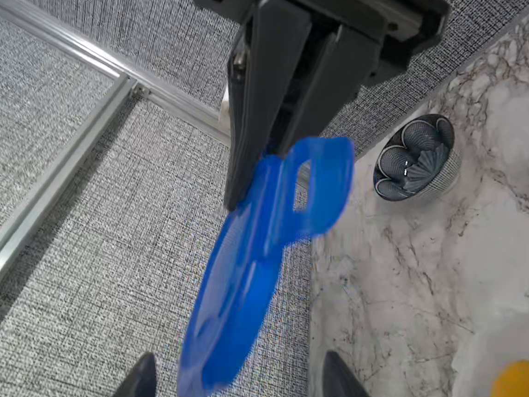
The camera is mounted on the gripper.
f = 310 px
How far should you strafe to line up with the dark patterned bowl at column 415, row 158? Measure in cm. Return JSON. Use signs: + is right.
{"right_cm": 25.3}
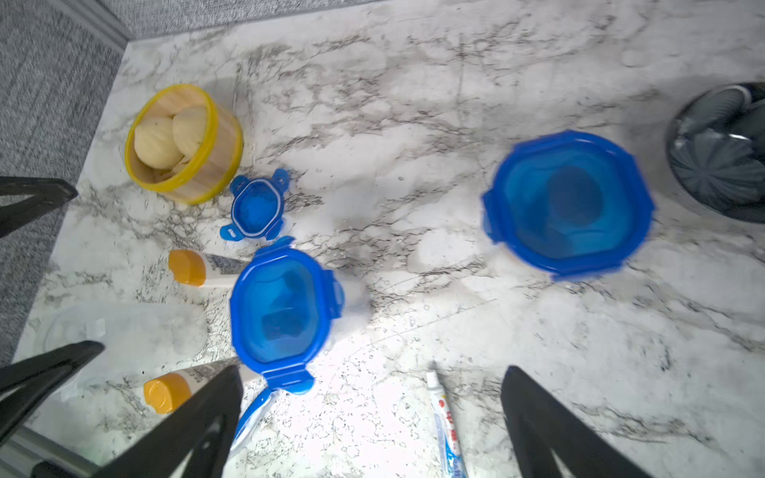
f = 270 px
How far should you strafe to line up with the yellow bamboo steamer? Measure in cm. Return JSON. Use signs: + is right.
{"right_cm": -23.5}
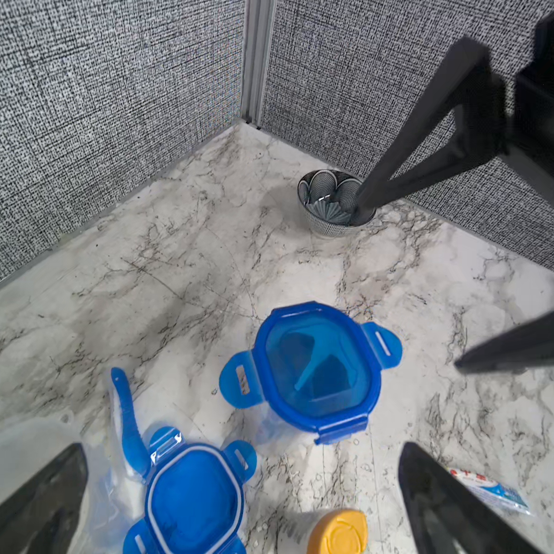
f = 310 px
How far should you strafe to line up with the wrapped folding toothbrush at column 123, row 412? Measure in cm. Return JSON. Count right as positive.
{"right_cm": -10.7}
